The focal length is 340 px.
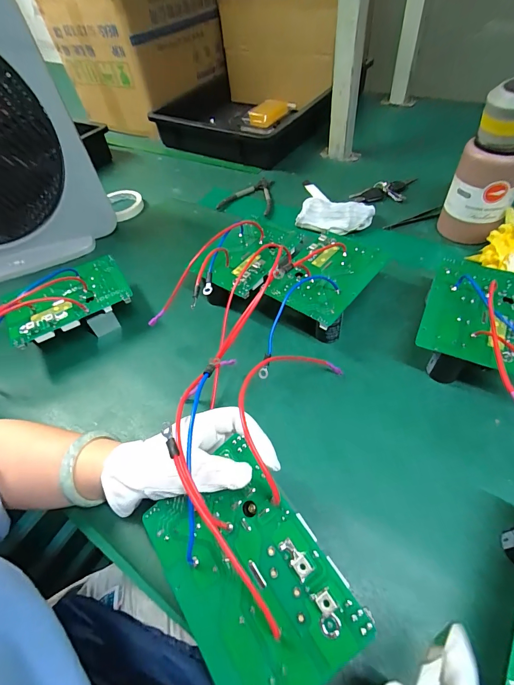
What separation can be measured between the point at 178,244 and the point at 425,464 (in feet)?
1.66

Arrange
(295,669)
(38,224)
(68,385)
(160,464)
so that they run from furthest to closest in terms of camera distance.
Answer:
1. (38,224)
2. (68,385)
3. (160,464)
4. (295,669)

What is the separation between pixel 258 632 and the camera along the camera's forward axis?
22.8 cm

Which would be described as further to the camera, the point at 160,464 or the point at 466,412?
the point at 466,412

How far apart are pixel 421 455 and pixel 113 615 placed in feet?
1.23

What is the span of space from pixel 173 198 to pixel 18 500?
0.60 meters

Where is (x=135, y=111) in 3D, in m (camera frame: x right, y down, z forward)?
(-0.311, -0.593, 0.863)

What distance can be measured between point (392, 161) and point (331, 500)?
0.73 metres

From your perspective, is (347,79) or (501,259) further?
(347,79)

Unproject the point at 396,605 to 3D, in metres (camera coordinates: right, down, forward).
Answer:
(0.112, 0.212, 0.270)

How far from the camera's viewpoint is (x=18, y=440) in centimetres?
33.1

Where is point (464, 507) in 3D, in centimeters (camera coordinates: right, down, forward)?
(19.6, 15.5, 31.7)

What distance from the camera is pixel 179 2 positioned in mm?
724

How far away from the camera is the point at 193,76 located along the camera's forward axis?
884 mm

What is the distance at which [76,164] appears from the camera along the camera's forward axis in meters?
0.55

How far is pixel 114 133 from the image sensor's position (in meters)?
0.93

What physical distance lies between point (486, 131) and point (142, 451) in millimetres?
585

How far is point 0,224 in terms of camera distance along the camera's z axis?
55.2cm

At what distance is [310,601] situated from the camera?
22.5 centimetres

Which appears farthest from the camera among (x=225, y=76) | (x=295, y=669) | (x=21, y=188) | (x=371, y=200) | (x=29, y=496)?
(x=225, y=76)

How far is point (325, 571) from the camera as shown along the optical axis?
23.0 cm

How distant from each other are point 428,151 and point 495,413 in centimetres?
59.6
